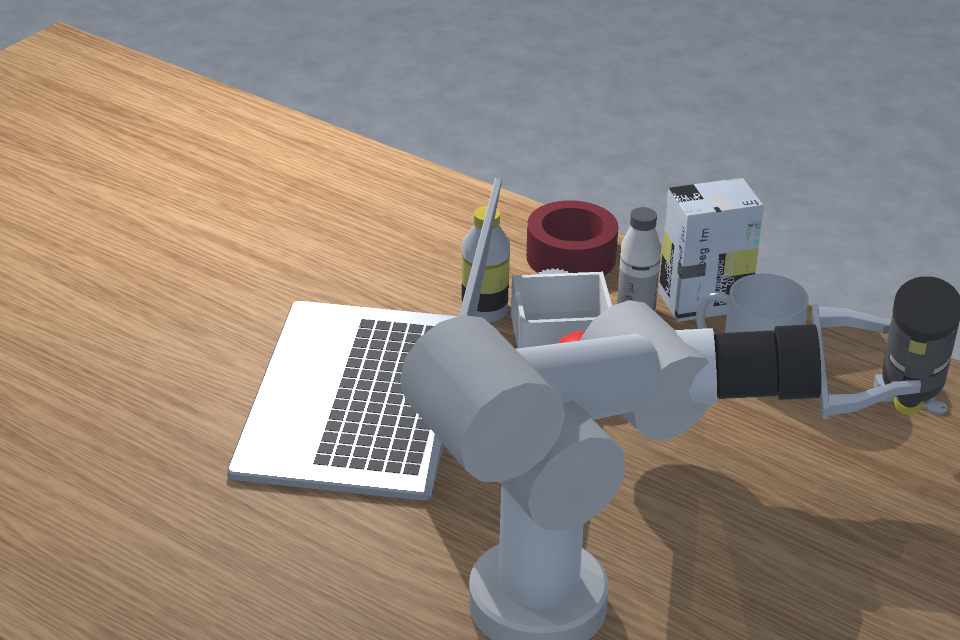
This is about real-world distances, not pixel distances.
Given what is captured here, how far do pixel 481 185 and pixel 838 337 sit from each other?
52.7 cm

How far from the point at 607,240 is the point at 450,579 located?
1.869 ft

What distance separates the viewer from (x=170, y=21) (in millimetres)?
4348

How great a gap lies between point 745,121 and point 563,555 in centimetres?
242.8

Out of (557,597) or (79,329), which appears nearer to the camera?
(557,597)

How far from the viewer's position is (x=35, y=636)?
176.4 cm

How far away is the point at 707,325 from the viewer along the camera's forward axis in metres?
2.19

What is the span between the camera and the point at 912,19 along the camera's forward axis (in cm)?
442.5

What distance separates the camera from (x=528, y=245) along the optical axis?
89.65 inches

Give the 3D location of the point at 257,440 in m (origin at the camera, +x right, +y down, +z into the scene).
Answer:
(-0.236, 0.128, 1.987)

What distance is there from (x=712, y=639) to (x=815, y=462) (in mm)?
297

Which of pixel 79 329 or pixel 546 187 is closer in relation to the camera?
pixel 79 329

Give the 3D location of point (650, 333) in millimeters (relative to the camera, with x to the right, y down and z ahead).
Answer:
(172, 14, 1894)

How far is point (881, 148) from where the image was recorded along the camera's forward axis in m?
3.93

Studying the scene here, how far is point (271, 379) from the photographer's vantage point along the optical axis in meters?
2.07

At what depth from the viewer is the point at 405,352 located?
2118 mm
